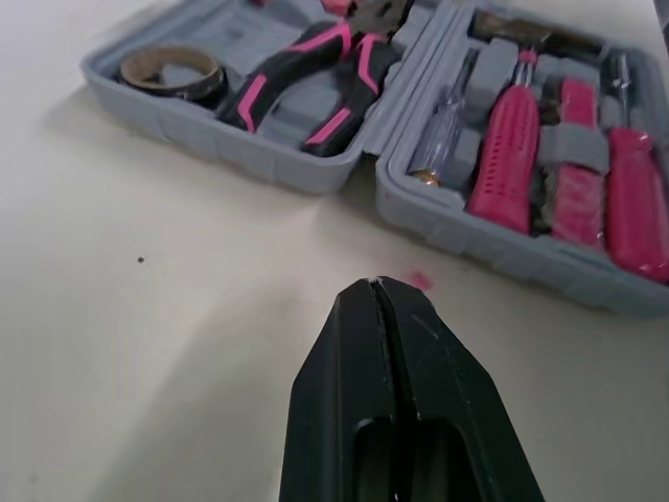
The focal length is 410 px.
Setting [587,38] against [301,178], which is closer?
[301,178]

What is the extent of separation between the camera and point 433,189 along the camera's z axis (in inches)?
5.74

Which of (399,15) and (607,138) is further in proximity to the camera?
(399,15)

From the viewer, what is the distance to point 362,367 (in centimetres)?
6.4

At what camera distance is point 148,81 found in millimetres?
173

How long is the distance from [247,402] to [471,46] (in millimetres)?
224

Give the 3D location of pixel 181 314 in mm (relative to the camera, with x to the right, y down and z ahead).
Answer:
(-48, 19, 127)

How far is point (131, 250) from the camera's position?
139 mm

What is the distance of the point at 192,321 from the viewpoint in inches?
4.98

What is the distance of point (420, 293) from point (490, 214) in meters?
0.073

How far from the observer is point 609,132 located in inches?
7.44

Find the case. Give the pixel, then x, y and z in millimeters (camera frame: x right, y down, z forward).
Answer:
(261,157), at (-27, -35, 150)

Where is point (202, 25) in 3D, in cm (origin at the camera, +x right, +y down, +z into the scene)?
(-7.1, -12.0, 21.5)

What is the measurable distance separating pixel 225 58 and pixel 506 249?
161 mm

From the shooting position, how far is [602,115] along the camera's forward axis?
0.651ft

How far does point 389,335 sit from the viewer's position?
7.2cm

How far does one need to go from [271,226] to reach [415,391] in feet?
0.340

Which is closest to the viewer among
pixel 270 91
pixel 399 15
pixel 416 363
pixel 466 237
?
pixel 416 363
